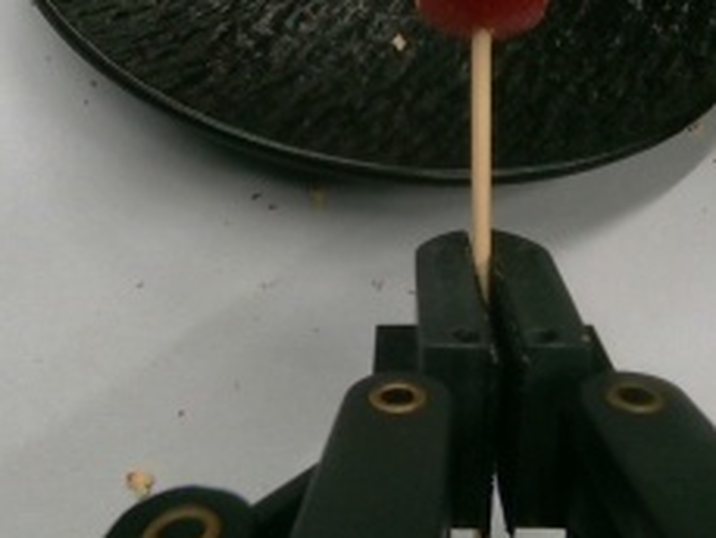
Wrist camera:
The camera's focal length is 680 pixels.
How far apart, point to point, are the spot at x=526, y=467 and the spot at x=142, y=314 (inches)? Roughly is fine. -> approximately 4 inches
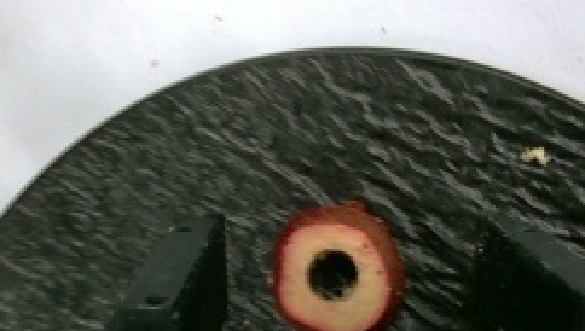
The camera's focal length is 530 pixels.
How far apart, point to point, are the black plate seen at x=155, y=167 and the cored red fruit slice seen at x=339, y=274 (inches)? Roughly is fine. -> approximately 2 inches
